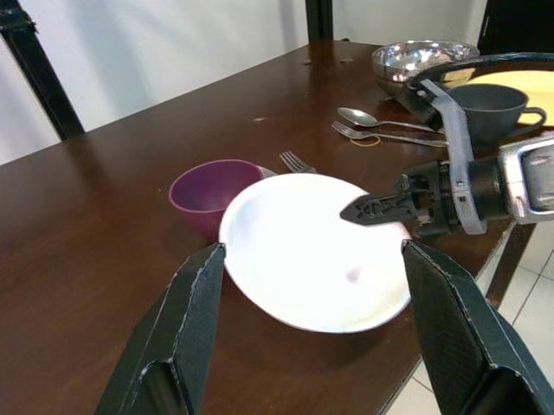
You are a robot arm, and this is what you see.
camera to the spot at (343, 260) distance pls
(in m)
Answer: About 0.315 metres.
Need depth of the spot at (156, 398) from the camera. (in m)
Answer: I'd estimate 0.066 metres.
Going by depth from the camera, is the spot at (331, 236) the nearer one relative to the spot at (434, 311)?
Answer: No
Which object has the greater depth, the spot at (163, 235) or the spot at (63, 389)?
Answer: The spot at (163, 235), I'd say.
